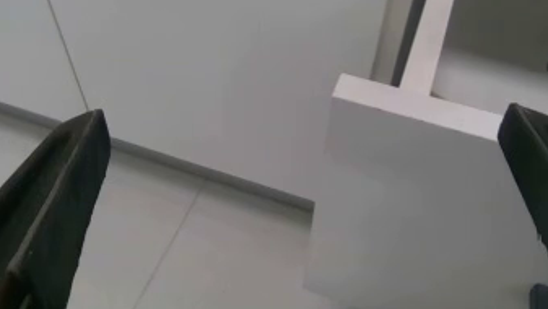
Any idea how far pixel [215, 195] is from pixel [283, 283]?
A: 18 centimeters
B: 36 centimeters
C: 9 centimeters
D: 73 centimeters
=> A
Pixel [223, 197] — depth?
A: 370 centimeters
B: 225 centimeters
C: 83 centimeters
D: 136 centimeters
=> C
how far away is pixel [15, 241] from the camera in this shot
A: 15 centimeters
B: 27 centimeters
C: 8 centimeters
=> C
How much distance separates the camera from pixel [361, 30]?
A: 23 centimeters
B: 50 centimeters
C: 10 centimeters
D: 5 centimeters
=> B
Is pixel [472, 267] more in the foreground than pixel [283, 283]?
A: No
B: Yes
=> B
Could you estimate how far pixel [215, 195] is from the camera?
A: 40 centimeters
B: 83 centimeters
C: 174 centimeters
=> B
